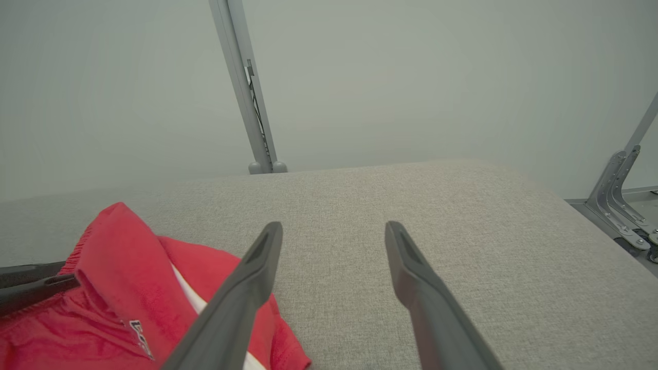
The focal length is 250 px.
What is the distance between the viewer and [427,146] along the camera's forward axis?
2.280 ft

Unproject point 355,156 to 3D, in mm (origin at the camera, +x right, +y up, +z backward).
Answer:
(78, 137, -724)

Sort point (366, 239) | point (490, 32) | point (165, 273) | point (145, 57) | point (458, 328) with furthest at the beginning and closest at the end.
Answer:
point (145, 57)
point (490, 32)
point (366, 239)
point (165, 273)
point (458, 328)

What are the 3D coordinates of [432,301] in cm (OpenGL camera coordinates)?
(2.9, -2.8, -7.1)

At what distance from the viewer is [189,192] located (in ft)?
1.270

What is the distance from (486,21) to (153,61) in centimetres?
75.3

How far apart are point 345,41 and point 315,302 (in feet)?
1.850

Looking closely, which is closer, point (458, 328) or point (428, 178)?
point (458, 328)

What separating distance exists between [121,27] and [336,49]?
19.17 inches

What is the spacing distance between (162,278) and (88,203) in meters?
0.356

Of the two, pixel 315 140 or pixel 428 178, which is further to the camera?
pixel 315 140

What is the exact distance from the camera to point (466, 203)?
12.04 inches

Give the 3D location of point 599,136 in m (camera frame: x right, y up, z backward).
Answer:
(0.729, 0.184, -0.646)

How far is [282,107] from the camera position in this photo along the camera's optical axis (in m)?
0.647

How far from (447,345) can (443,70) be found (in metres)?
0.668

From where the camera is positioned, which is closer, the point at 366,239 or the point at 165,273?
the point at 165,273

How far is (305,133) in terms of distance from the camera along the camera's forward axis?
2.253 feet

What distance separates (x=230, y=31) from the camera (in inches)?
22.02

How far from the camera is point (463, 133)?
2.192 feet

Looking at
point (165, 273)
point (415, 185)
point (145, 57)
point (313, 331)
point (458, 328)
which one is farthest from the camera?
point (145, 57)

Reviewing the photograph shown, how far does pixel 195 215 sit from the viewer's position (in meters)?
0.326

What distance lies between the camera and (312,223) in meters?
0.291

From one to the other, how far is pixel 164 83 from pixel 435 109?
680 mm
